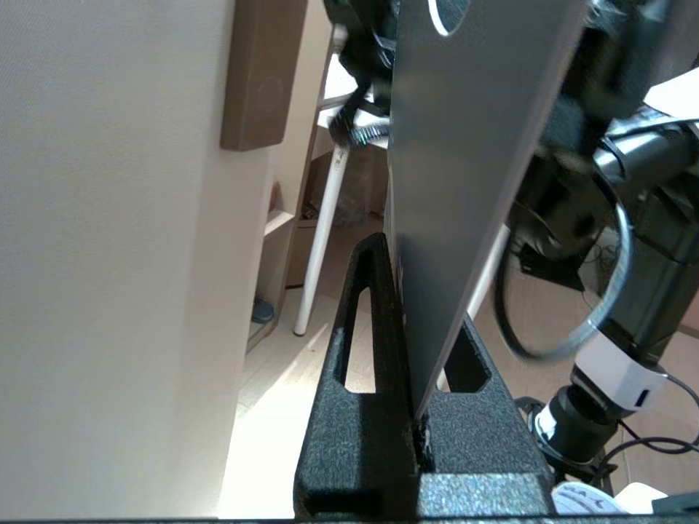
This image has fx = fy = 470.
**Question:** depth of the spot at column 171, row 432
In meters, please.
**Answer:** Around 0.590m

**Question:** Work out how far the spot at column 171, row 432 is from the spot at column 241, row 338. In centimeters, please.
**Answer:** Around 14.4cm

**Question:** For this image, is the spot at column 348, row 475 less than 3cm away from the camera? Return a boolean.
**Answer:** False

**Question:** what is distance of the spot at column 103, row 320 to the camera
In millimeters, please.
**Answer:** Around 404mm

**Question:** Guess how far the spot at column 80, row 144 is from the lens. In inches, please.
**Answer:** Around 12.3in

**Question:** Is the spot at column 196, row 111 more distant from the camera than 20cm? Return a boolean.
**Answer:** True

